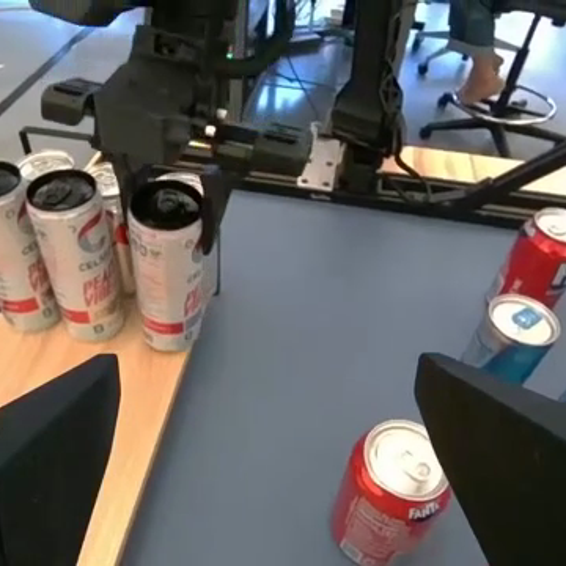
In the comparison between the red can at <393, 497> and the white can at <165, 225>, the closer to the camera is the red can.
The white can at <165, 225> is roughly 54 millimetres across.
